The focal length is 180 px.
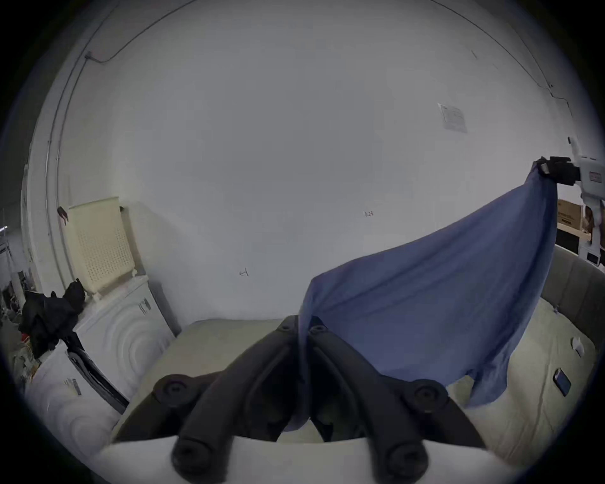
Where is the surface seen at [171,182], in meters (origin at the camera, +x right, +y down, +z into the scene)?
(-0.708, -0.323, 0.768)

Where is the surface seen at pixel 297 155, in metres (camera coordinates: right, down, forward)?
(-0.021, -0.386, 0.748)

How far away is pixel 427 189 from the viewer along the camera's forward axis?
777 millimetres

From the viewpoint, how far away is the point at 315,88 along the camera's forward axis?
2.136 ft

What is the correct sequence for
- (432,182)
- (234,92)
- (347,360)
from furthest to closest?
(432,182) > (234,92) > (347,360)

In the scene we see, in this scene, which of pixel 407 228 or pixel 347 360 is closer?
pixel 347 360

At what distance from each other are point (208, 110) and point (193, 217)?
1.857ft

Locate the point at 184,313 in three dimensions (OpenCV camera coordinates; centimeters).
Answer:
(-79.6, 47.9, 98.3)

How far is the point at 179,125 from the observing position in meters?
0.68

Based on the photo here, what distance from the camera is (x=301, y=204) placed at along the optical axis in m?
0.81

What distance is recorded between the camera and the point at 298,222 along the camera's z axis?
82.6 centimetres

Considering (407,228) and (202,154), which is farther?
(407,228)

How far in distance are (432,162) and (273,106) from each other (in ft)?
2.81

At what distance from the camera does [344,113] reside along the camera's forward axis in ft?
2.26

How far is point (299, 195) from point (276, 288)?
479 mm

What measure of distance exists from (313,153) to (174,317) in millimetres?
1368

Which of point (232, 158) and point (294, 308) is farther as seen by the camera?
point (294, 308)

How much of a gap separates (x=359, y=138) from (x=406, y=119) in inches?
12.45

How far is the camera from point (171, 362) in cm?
56.7

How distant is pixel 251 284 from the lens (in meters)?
0.91

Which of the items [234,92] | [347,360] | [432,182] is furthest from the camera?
[432,182]

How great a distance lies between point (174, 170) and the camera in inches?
29.59

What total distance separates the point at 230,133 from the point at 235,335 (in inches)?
38.87
